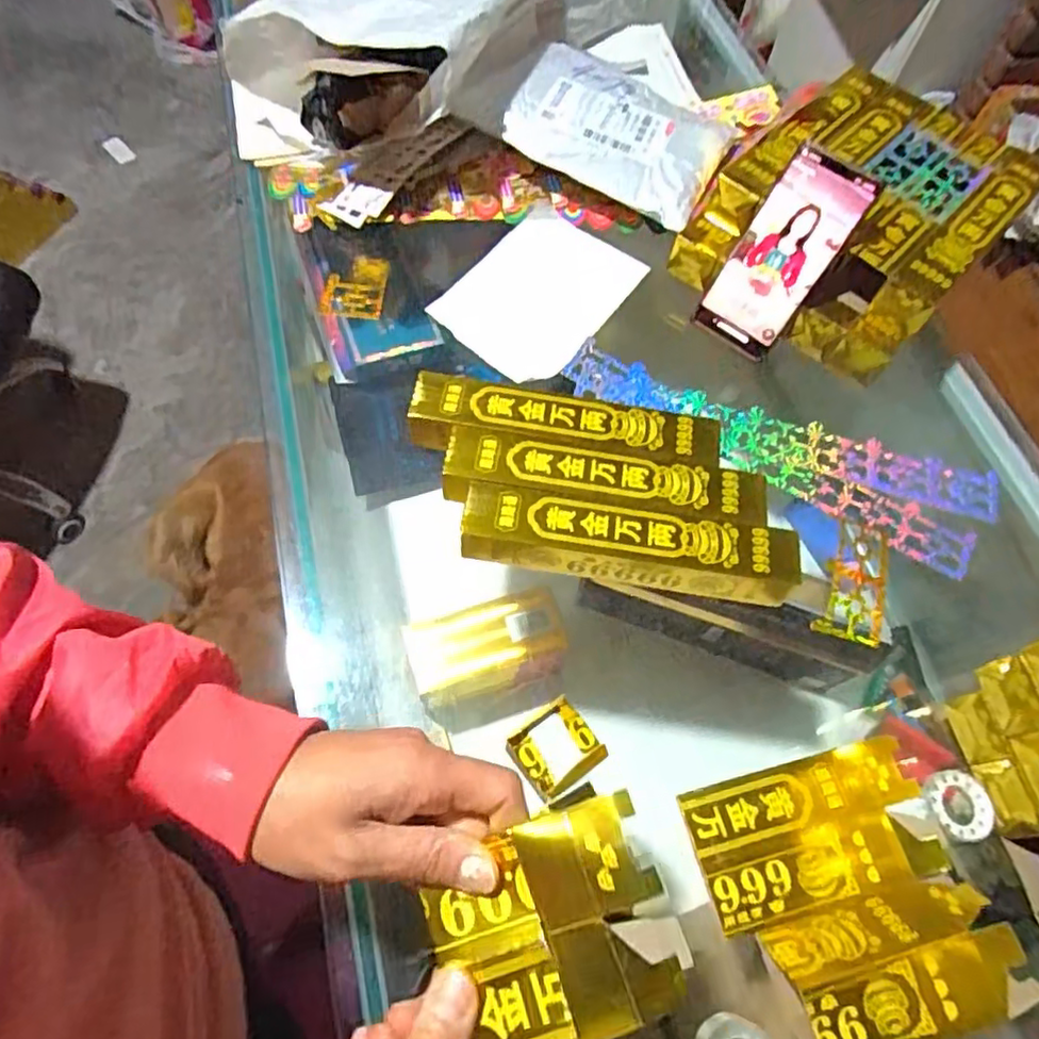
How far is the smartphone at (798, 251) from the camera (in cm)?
55.6
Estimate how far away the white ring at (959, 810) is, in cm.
43.1
